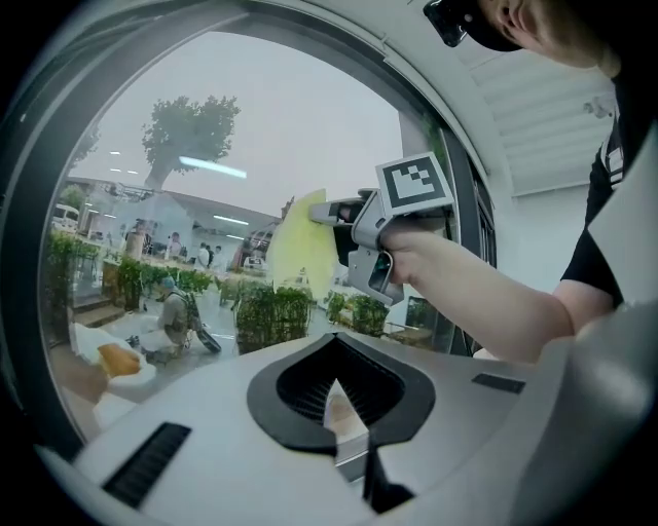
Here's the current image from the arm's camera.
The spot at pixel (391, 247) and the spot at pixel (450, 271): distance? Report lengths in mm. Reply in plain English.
That's roughly 66 millimeters.
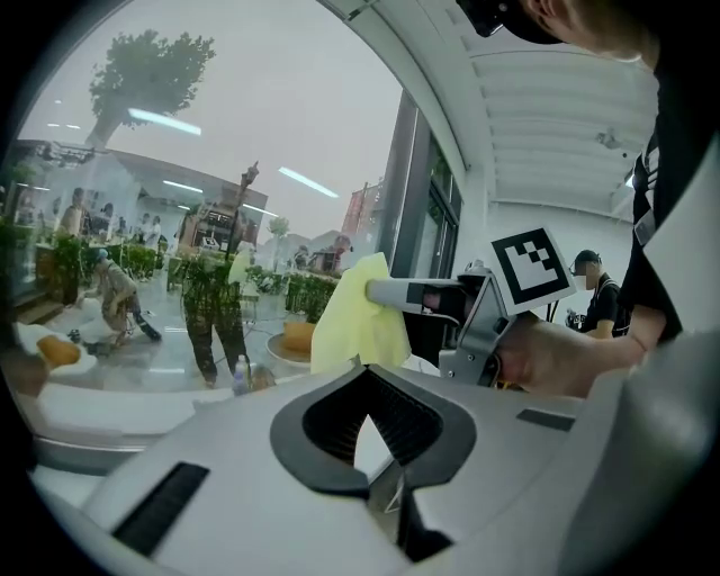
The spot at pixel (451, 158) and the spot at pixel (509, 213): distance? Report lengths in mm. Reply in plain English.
That's roughly 1707 millimeters.
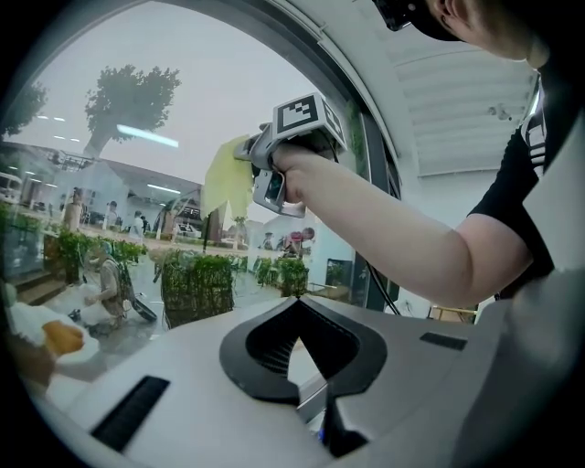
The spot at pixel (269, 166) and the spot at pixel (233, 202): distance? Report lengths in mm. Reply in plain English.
That's roughly 123 millimeters.
